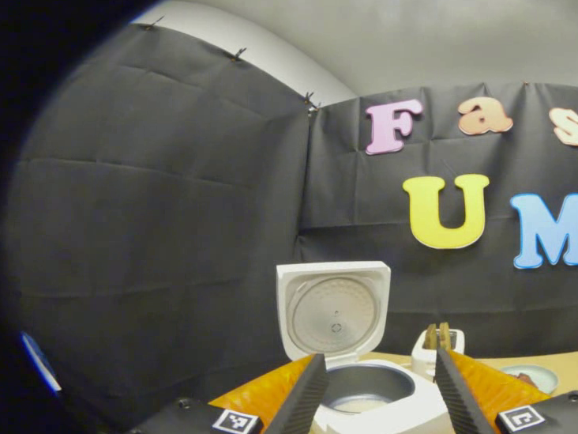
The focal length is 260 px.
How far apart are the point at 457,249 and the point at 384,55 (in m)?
2.53

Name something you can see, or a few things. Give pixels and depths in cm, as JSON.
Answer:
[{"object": "pot", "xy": [365, 390], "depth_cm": 46.8}, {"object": "white rice cooker", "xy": [382, 431], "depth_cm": 19.9}]

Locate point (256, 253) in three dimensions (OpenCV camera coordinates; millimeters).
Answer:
(-146, 172, 1084)

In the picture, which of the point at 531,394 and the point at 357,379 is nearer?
the point at 531,394

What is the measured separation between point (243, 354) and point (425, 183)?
3.633 feet

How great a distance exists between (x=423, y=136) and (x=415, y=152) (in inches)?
4.36

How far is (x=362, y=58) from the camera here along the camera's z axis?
7.371 feet

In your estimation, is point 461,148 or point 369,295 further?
point 461,148

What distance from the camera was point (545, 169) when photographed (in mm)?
574

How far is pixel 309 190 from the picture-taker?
4.427 feet

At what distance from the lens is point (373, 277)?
1.691 ft

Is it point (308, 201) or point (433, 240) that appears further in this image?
point (308, 201)

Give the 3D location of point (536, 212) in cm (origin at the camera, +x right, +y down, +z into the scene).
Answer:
(86.2, -5.5, 57.9)

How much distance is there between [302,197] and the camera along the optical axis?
1.38m

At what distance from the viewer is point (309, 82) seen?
2244 millimetres

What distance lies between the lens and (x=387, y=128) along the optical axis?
1.14 meters

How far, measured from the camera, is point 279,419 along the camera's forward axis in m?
0.07

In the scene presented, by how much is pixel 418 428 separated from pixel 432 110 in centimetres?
134.5
